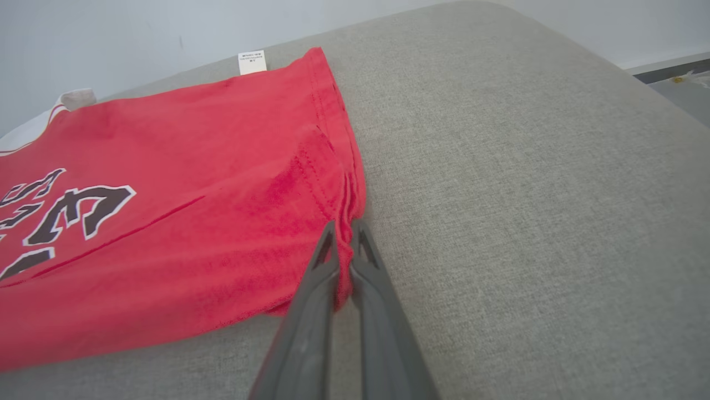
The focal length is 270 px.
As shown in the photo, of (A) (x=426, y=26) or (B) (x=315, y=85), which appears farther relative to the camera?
(A) (x=426, y=26)

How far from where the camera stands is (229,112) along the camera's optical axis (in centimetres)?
21.3

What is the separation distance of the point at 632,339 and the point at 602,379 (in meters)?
0.021

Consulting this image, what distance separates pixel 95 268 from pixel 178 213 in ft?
0.157

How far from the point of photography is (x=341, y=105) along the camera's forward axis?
0.656 feet

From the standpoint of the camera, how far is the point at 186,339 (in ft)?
0.420

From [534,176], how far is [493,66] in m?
0.125

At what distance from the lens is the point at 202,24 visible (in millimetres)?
429

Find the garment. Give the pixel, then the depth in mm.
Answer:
[166,210], 151 mm

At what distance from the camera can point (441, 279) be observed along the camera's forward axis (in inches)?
4.89

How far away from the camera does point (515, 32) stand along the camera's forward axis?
25.8 centimetres

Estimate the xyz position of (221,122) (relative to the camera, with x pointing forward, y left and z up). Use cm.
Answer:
(20.5, 10.1, 7.5)

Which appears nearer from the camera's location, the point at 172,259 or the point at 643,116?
the point at 172,259

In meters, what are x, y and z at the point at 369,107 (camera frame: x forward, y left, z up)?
(0.205, -0.011, 0.086)

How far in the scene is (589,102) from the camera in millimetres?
178

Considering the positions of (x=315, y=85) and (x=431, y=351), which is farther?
(x=315, y=85)

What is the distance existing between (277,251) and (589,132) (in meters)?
0.195

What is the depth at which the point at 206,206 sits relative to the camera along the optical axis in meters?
0.148
